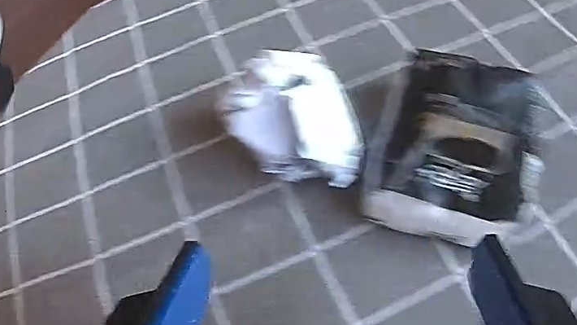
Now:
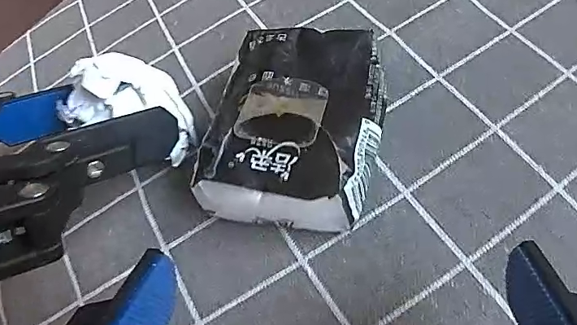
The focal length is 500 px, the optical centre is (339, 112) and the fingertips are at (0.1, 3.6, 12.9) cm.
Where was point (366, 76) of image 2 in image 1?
[523, 113]
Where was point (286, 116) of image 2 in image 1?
[471, 142]
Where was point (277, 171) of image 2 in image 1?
[464, 192]
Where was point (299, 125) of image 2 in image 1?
[483, 152]
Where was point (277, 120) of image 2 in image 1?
[462, 144]
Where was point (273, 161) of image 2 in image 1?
[460, 182]
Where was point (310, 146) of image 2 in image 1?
[502, 174]
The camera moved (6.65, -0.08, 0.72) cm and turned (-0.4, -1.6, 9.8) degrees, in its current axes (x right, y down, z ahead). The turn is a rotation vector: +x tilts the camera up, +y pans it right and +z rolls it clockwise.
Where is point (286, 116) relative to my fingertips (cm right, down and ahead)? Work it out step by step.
Match in image 1: (471, 142)
Lens distortion: small
Corrected for the turn = (471, 142) rotated by (0.4, 1.6, -9.8) degrees = (489, 114)
Parallax in x = 489 - 286 = 203 px
Pixels from centre = 489 - 339 = 150 px
Depth = (focal length × move right - pixels from centre × move ahead) / parallax = (500 × 6.65 - 150 × 0.72) / 203 = (3325 - 108) / 203 = 3217 / 203 = 15.8 cm
Right of the camera = (x - centre x) × depth / focal length = (286 - 339) × 15.8 / 500 = -1.7 cm
Down from the camera = (y - centre y) × depth / focal length = (116 - 112) × 15.8 / 500 = 0.1 cm
From the fingertips = (right, down, depth) - fingertips = (-1.7, 0.1, 15.8) - (0.1, 3.6, 12.9) = (-1.8, -3.5, 2.9) cm
Is that point where the fingertips would close? no
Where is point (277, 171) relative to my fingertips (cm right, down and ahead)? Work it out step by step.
Match in image 1: (464, 192)
Lens distortion: small
Corrected for the turn = (464, 192) rotated by (0.4, 1.6, -9.8) degrees = (490, 165)
Parallax in x = 490 - 277 = 213 px
Pixels from centre = 490 - 339 = 151 px
Depth = (focal length × move right - pixels from centre × move ahead) / parallax = (500 × 6.65 - 151 × 0.72) / 213 = (3325 - 108.72) / 213 = 3216.28 / 213 = 15.1 cm
Right of the camera = (x - centre x) × depth / focal length = (277 - 339) × 15.1 / 500 = -1.9 cm
Down from the camera = (y - centre y) × depth / focal length = (171 - 112) × 15.1 / 500 = 1.8 cm
From the fingertips = (right, down, depth) - fingertips = (-1.9, 1.8, 15.1) - (0.1, 3.6, 12.9) = (-2.0, -1.8, 2.2) cm
Is that point where the fingertips would close? no
